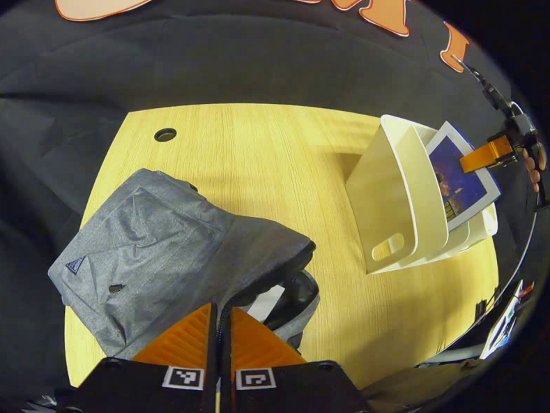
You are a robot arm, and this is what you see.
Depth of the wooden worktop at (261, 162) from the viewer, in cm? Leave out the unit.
47.2
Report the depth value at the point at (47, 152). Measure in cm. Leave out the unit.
42.9
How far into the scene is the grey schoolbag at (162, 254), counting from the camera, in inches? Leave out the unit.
11.6
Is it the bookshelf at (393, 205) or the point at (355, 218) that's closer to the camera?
bookshelf at (393, 205)
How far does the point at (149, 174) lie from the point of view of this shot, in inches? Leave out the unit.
14.3
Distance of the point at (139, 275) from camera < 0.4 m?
Yes.
